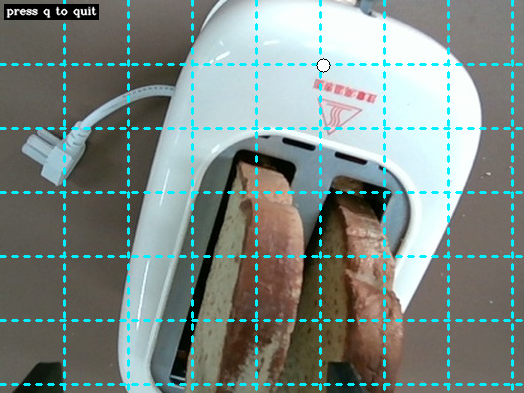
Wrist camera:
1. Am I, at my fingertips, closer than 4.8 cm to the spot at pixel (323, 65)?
No
